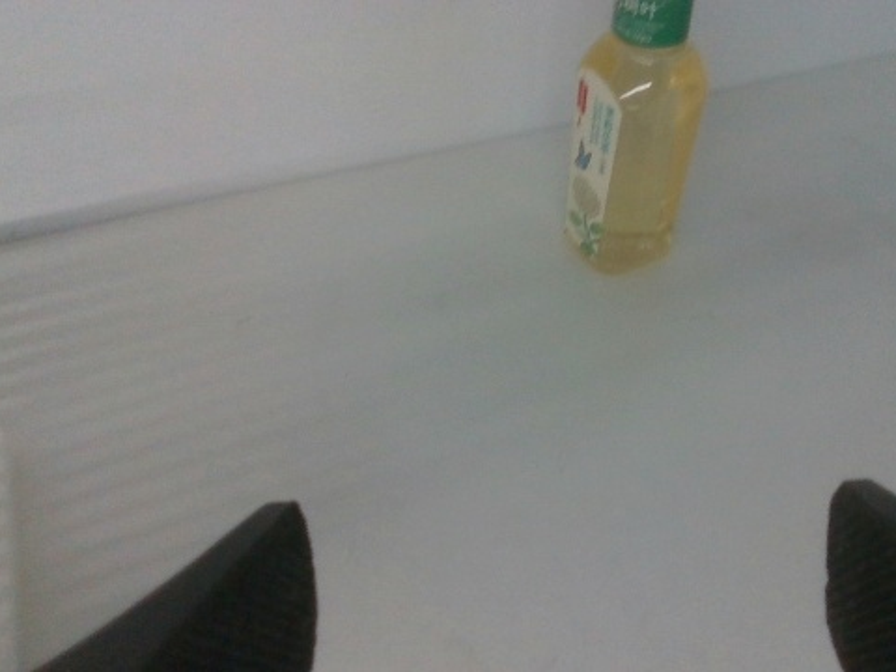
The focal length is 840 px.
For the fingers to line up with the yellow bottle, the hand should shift 4.3 cm to the right.
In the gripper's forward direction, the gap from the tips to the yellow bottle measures 36.9 cm.
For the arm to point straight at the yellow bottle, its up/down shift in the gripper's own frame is 0.8 cm up.
